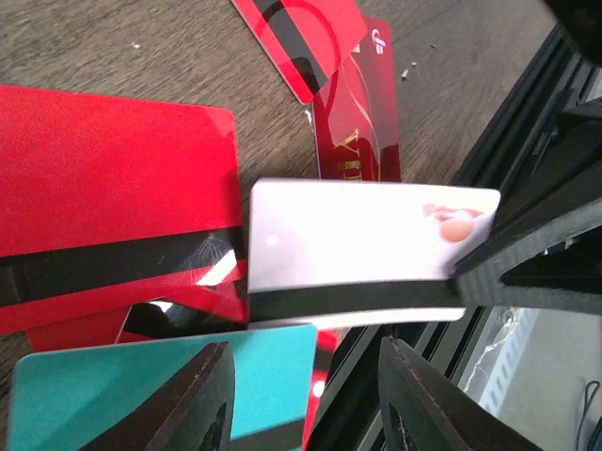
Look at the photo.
- How far apart are the surface at 567,201 and the surface at 575,234 in real space, point to point?
- 0.011 m.
- How far apart are the surface at 164,336 and the surface at 178,338 in real space, point to point?
- 0.005 m.
- How far apart are the surface at 32,16 and the surface at 163,352 in real space, point to point?
- 0.087 m.
- depth from camera for the surface at 164,336
- 0.105 m.
- Relative to the surface at 32,16, how far back does the surface at 575,234 sit?
- 0.034 m.
- the depth at the surface at 178,338?
- 0.103 m.
